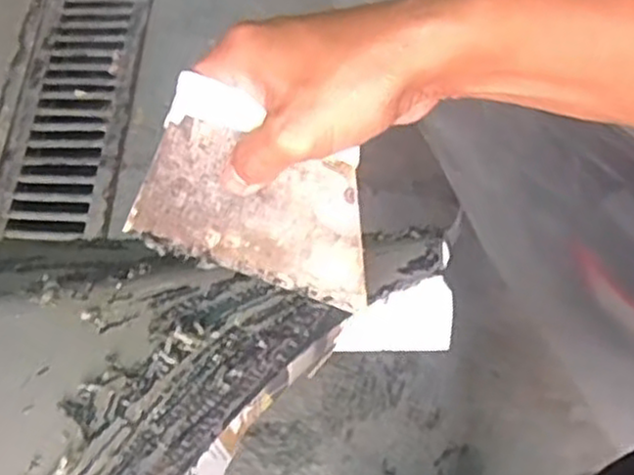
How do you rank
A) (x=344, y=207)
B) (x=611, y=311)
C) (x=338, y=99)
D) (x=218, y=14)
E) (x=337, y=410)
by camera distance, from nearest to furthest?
(x=338, y=99), (x=344, y=207), (x=611, y=311), (x=337, y=410), (x=218, y=14)

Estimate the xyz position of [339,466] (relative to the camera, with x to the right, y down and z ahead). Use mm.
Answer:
(39, 411, 1331)

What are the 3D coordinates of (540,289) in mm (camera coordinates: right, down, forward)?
(331, 78, 1126)

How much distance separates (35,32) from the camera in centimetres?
190.4

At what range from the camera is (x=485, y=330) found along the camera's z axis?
149.4 cm

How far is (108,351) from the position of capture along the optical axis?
1.266ft

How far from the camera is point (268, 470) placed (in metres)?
1.31

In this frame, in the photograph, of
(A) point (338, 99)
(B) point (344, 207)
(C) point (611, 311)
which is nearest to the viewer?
(A) point (338, 99)

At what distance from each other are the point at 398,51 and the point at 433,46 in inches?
0.58

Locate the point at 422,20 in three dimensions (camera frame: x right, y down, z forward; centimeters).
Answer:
(4.3, -9.0, 31.3)

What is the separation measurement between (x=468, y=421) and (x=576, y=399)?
202 mm

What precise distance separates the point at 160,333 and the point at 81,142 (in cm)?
142.9

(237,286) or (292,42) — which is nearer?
(292,42)

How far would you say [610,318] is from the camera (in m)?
1.03

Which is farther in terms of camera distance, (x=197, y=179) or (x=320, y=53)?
(x=197, y=179)

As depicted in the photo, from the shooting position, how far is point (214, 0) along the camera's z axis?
2049mm

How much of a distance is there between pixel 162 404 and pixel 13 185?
1.40 meters

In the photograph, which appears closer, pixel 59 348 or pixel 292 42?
pixel 292 42

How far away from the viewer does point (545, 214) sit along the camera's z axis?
3.341ft

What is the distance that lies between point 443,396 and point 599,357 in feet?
1.28

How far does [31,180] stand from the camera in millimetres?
1647

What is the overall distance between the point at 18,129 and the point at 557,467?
4.509ft

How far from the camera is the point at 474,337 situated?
149.5cm
